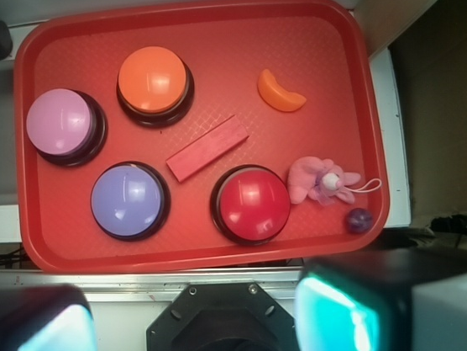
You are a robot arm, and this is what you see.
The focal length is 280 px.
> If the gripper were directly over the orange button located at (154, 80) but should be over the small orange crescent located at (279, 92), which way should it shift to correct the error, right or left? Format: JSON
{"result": "right"}
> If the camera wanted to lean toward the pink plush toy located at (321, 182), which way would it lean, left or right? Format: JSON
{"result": "right"}
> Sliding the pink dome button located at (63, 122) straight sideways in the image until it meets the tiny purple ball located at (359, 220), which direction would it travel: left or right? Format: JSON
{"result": "right"}
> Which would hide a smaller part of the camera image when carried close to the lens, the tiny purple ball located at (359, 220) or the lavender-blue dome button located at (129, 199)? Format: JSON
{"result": "the tiny purple ball"}
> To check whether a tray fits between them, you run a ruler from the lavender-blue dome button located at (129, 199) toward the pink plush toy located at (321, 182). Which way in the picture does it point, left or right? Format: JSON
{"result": "right"}
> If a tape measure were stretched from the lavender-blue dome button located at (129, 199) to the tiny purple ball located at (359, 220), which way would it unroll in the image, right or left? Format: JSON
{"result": "right"}
